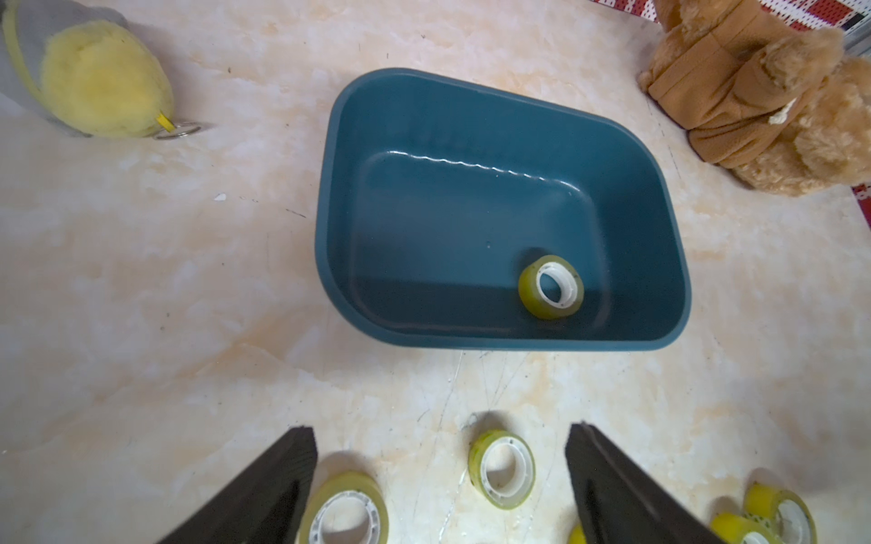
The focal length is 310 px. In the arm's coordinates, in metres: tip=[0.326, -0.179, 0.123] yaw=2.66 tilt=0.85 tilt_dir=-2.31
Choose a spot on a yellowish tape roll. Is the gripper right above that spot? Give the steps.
Yellowish tape roll: at (775, 507)
Going straight down, the gripper lands at: (391, 413)
Error right in the image ≈ 0.303 m
Error up in the image ≈ -0.071 m
Image right, in the arm's axes = (cos(yaw), sin(yaw)) = (cos(2.66), sin(2.66)) = (-0.886, 0.463)
Image up, in the arm's axes = (-sin(yaw), cos(yaw)) = (-0.463, -0.886)
Move = error right × image right + error up × image up = 0.303 × (-0.886, 0.463) + (-0.071) × (-0.463, -0.886) = (-0.236, 0.203) m
Target = tip + move = (0.326, -0.179) + (-0.236, 0.203) = (0.090, 0.024) m
Length of the move = √((-0.236)² + 0.203²) = 0.311 m
Lined up (within 0.02 m)? 0.311 ≥ 0.02, so no
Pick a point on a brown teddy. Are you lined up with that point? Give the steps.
Brown teddy: at (766, 93)
Going straight down, the gripper lands at: (391, 413)
Error right in the image ≈ 0.315 m
Error up in the image ≈ 0.247 m
Image right, in the arm's axes = (cos(yaw), sin(yaw)) = (cos(2.66), sin(2.66)) = (-0.886, 0.463)
Image up, in the arm's axes = (-sin(yaw), cos(yaw)) = (-0.463, -0.886)
Move = error right × image right + error up × image up = 0.315 × (-0.886, 0.463) + 0.247 × (-0.463, -0.886) = (-0.393, -0.073) m
Target = tip + move = (0.326, -0.179) + (-0.393, -0.073) = (-0.067, -0.252) m
Length of the move = √((-0.393)² + (-0.073)²) = 0.400 m
Lined up (within 0.02 m)? 0.400 ≥ 0.02, so no
